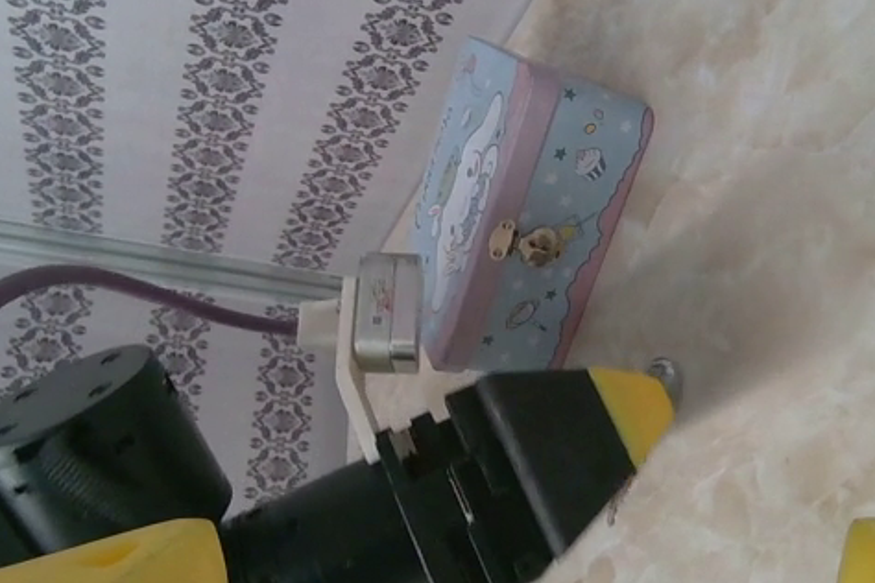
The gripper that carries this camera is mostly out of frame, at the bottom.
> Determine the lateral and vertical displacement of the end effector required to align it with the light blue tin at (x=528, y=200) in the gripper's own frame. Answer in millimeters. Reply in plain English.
You'd move 1 millimetre to the right and 53 millimetres down.
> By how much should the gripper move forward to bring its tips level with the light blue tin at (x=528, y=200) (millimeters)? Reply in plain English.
I'd say 288 millimetres.
